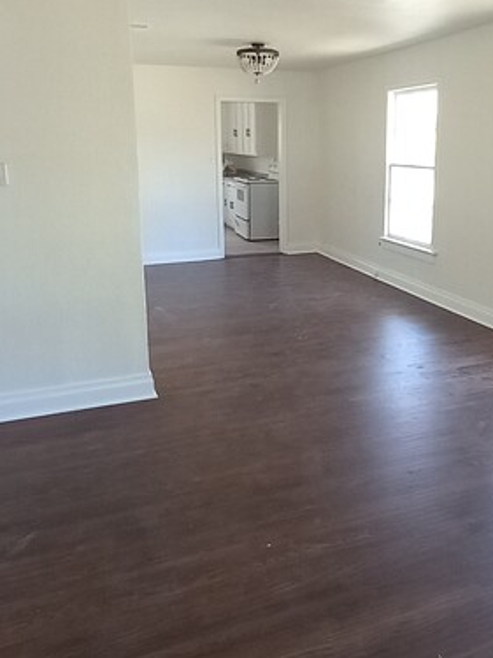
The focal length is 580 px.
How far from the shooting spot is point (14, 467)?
3.15 meters

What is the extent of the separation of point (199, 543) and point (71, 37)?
2.59 m

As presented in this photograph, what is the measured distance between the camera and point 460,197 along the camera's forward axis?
491 centimetres

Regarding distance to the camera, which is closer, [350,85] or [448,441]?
[448,441]

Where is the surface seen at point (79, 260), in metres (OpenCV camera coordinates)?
(-0.93, -0.43, 3.51)

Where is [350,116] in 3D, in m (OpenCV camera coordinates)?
(1.26, -2.58, 6.58)

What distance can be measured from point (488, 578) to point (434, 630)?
0.33 m

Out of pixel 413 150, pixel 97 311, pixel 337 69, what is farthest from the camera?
pixel 337 69

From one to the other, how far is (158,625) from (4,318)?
79.5 inches

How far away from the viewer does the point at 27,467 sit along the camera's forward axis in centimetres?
314

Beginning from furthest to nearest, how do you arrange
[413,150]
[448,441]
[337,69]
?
[337,69], [413,150], [448,441]

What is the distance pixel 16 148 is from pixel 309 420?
2183mm

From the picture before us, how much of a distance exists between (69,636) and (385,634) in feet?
3.29

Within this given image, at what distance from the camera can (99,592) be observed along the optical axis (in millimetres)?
2300

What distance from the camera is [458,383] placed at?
375cm

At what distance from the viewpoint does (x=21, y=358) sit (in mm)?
3603

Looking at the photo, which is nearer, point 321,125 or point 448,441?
point 448,441

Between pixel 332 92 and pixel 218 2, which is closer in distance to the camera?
pixel 218 2

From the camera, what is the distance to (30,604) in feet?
7.47

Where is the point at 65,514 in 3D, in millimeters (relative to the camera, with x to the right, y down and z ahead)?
(-727, 744, 2753)

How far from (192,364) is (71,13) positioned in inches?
93.3

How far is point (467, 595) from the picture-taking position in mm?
2093

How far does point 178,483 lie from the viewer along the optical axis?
292 centimetres
